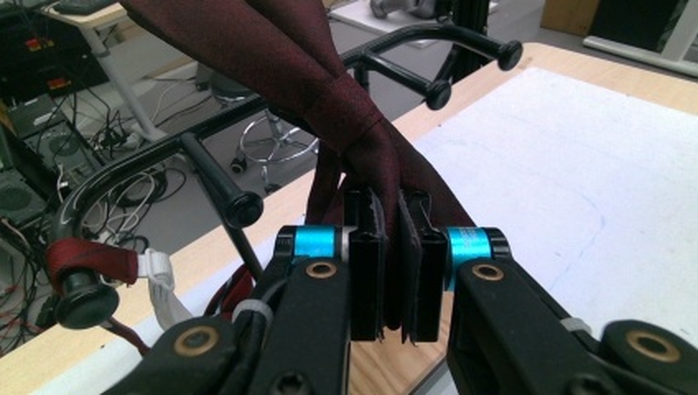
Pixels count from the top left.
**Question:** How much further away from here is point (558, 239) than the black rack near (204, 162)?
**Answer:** ~17.8 cm

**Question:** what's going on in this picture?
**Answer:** a robot gripper is pinching a dark red piece of fabric next to a black metal rack on a table, with cables and equipment on the floor behind.

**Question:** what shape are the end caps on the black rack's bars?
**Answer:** round, like little discs

